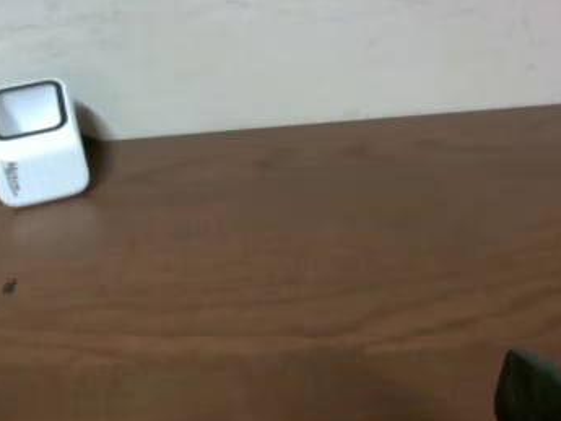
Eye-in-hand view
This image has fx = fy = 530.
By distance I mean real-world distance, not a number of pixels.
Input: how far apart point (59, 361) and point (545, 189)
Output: 39.8 cm
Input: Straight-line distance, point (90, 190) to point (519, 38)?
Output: 46.6 cm
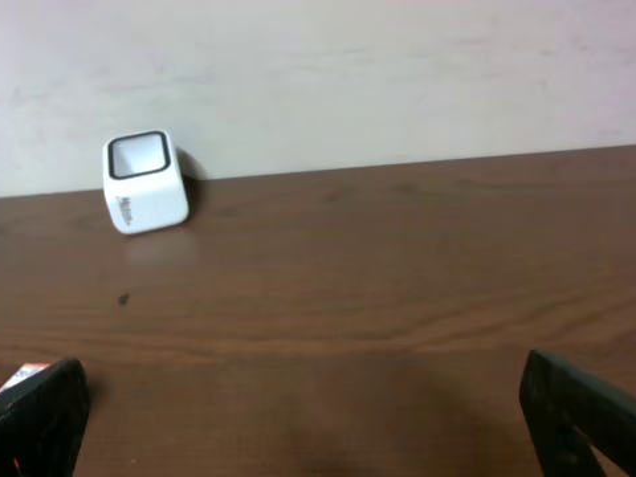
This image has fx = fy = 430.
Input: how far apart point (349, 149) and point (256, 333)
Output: 33.3 cm
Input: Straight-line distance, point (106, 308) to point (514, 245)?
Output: 38.3 cm
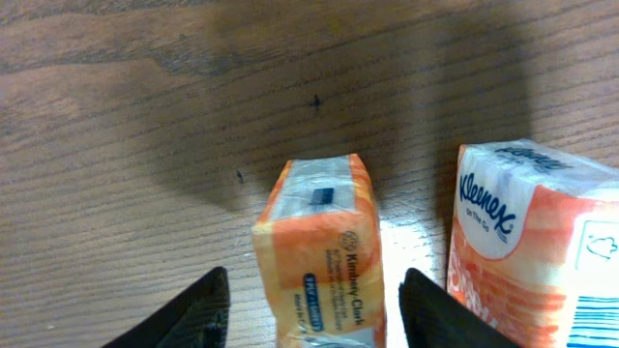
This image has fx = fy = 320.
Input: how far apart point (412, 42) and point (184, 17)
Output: 7.2 cm
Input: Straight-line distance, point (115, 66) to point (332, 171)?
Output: 8.2 cm
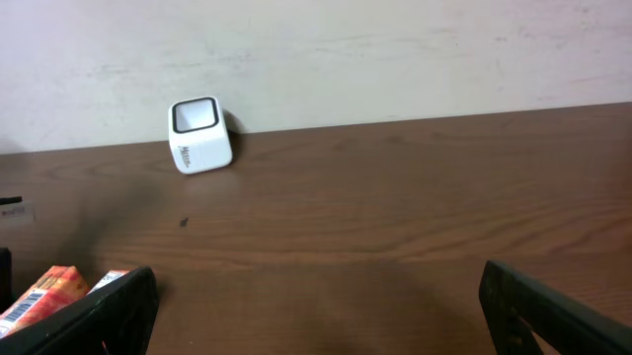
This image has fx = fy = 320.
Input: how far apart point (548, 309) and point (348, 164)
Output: 41.1 cm
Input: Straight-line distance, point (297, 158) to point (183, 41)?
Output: 28.1 cm
